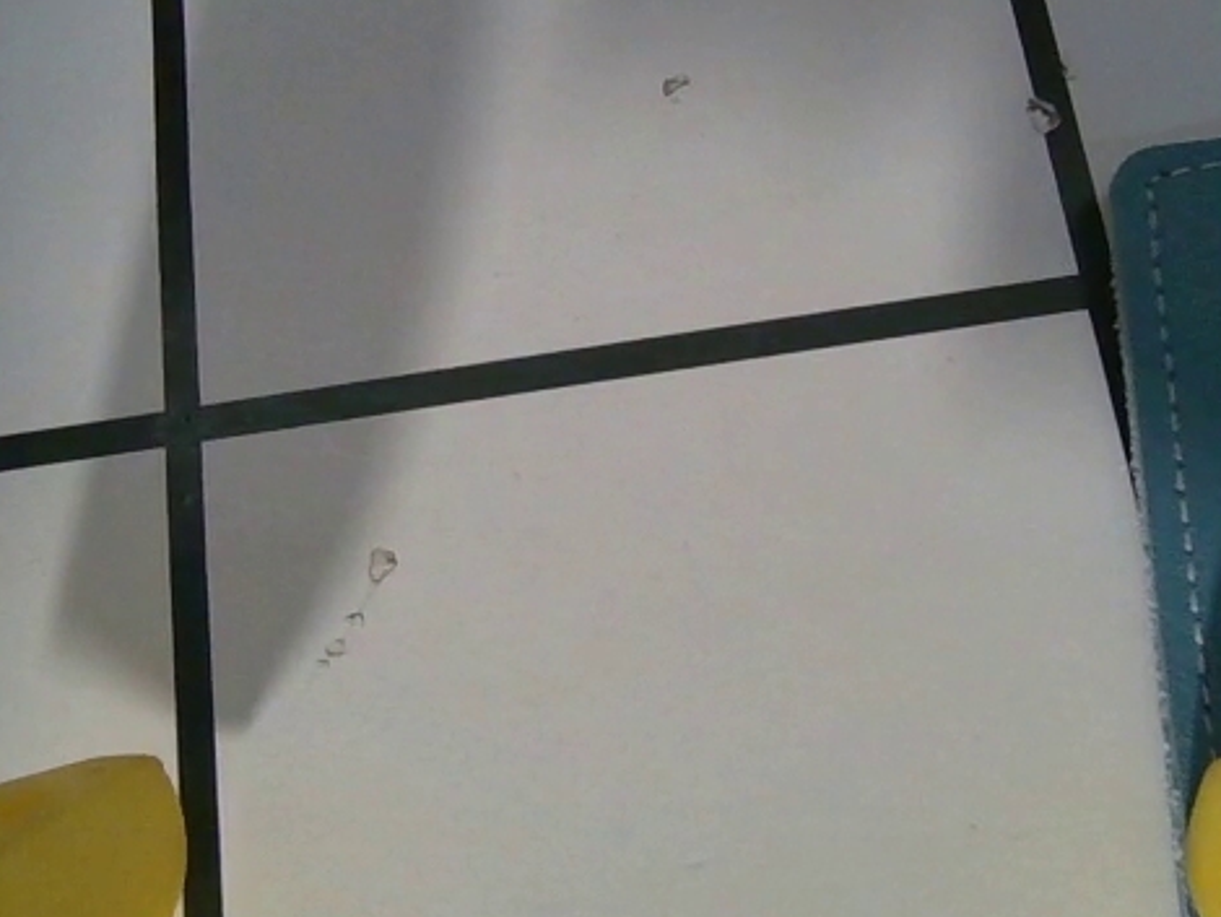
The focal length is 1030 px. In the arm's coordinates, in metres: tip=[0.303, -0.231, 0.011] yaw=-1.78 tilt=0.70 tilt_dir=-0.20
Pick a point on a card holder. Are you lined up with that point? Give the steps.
Card holder: at (1165, 455)
Where the gripper would land, going straight down: (683, 804)
Gap right in the picture ≈ 0.047 m
Gap up in the picture ≈ 0.034 m
Picture right, in the arm's axes = (cos(yaw), sin(yaw)) = (cos(-1.78), sin(-1.78)) = (-0.208, -0.978)
Picture up, in the arm's axes = (-sin(yaw), cos(yaw)) = (0.978, -0.208)
Move = gap right × picture right + gap up × picture up = 0.047 × (-0.208, -0.978) + 0.034 × (0.978, -0.208) = (0.023, -0.053) m
New position = tip + move = (0.303, -0.231) + (0.023, -0.053) = (0.326, -0.284) m
Length of the move = √(0.023² + (-0.053)²) = 0.058 m
Lined up (within 0.02 m)? 0.058 ≥ 0.02, so no
